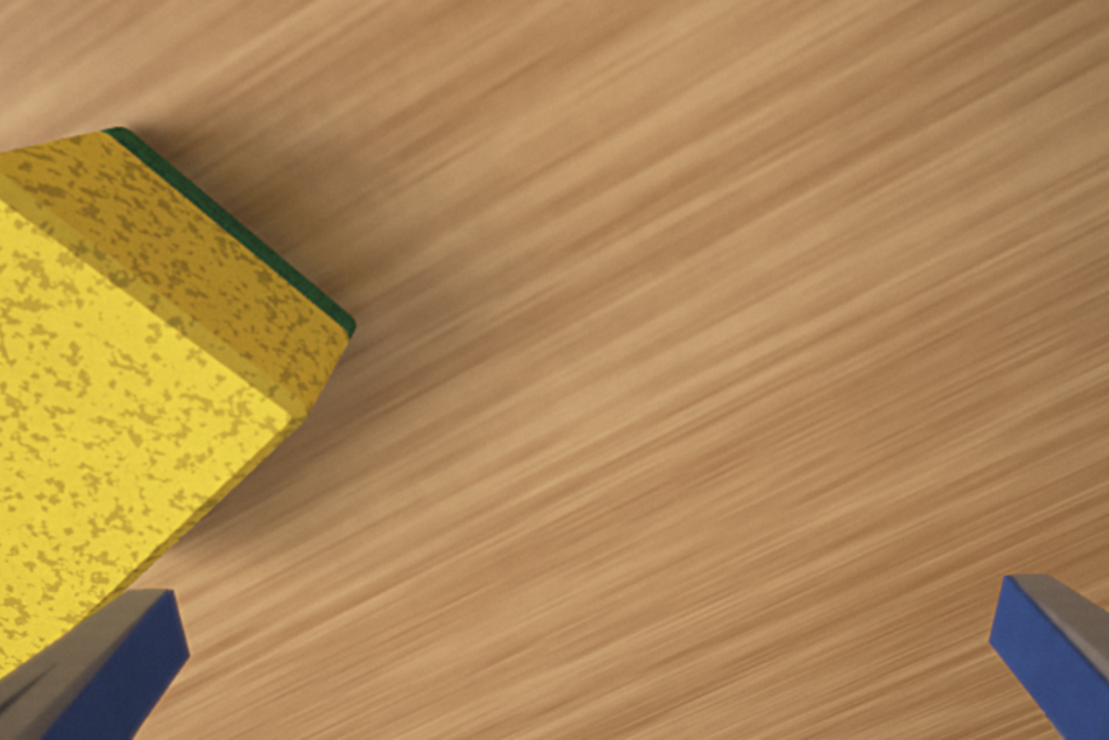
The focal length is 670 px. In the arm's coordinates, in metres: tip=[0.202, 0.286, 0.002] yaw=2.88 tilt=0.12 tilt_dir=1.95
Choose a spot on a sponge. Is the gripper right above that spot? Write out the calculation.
Sponge: at (76, 387)
Spot straight below the gripper: (554, 326)
Error right in the image ~ -0.075 m
Error up in the image ~ 0.010 m, after correcting for the viewing angle (in raw pixels, the point is below the landing spot)
Image right, in the arm's axes = (cos(yaw), sin(yaw)) = (cos(2.88), sin(2.88)) = (-0.966, 0.259)
Image up, in the arm's axes = (-sin(yaw), cos(yaw)) = (-0.259, -0.966)
Move = error right * image right + error up * image up = -0.075 * (-0.966, 0.259) + 0.010 * (-0.259, -0.966) = (0.070, -0.029) m
Goal = tip + move = (0.202, 0.286) + (0.070, -0.029) = (0.272, 0.257) m
Length of the move = sqrt(0.070**2 + (-0.029)**2) = 0.076 m
Lined up (within 0.02 m)? 0.076 >= 0.02, so no
